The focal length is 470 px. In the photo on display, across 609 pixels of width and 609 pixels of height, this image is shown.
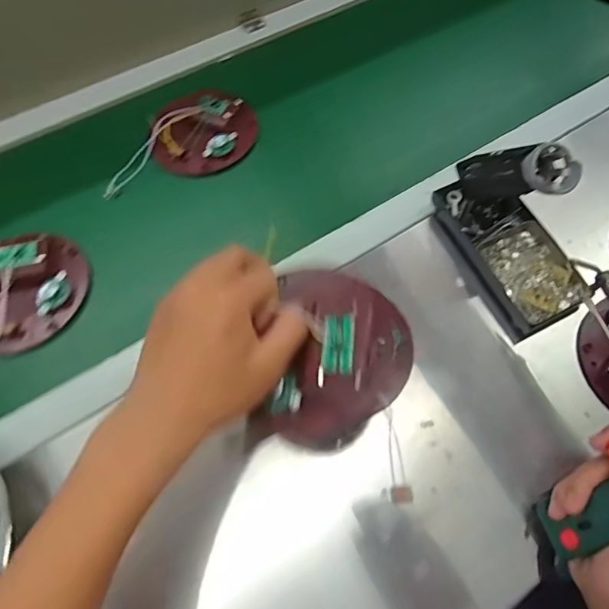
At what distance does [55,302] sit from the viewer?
476mm

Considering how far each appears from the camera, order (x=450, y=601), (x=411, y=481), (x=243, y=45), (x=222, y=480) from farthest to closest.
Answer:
(x=450, y=601)
(x=243, y=45)
(x=222, y=480)
(x=411, y=481)

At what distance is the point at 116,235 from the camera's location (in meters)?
1.111

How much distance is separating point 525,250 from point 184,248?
87.5cm

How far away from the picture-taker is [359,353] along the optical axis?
317mm

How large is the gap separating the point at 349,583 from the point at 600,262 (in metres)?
0.636

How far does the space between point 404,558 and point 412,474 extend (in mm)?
485

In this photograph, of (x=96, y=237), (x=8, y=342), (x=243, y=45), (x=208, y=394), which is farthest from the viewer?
(x=96, y=237)

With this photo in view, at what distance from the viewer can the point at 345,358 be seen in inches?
12.42

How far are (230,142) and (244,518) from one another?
0.606 m

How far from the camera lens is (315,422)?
32.4 centimetres

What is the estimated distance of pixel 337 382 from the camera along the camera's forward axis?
0.314m

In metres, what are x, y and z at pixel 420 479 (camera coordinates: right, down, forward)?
(0.095, 0.140, 0.391)

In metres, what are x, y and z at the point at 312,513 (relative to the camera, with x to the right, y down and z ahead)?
(0.017, 0.343, 0.831)

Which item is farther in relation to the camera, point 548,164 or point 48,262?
point 48,262

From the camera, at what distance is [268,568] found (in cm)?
81.3

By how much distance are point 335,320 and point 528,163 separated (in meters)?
0.188

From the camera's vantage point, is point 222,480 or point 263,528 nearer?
point 222,480

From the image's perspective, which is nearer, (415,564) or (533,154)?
(533,154)

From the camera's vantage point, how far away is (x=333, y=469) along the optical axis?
84.0cm

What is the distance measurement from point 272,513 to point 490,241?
0.606 metres

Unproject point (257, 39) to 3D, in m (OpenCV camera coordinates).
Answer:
(-0.064, -0.363, 0.623)

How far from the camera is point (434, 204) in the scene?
469mm
